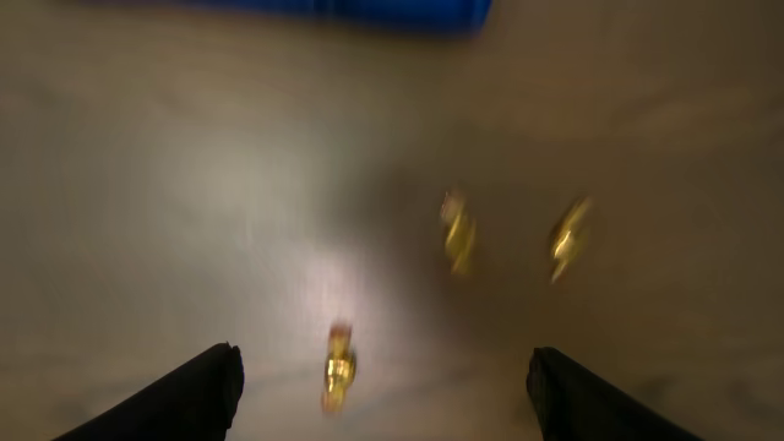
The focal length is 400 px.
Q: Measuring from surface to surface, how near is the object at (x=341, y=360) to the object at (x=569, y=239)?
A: ~0.151 metres
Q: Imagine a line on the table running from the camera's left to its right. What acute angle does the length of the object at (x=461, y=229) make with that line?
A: ~85 deg
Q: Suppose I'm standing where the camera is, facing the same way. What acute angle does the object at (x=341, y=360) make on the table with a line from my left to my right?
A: ~85 deg
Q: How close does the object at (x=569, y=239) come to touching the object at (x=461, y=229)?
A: ~0.057 metres
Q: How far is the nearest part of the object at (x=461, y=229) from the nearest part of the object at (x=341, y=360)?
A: ~0.083 metres
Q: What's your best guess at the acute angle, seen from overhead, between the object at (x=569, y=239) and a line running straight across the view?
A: ~77 deg
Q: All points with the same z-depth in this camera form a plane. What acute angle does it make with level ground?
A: ~6 deg
